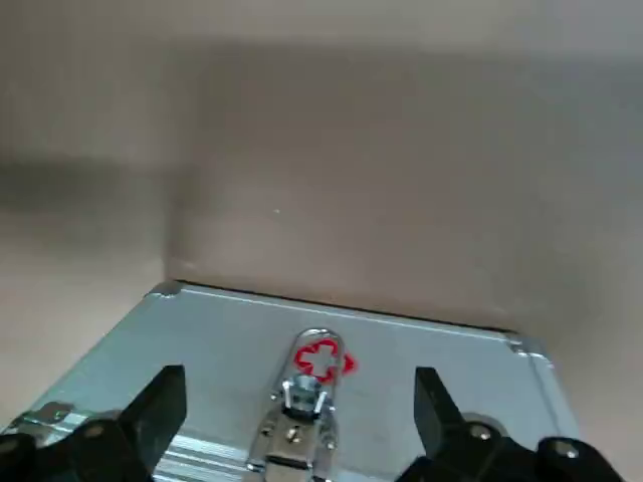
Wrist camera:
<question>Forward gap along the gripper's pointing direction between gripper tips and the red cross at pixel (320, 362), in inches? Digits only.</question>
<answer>1.5</answer>
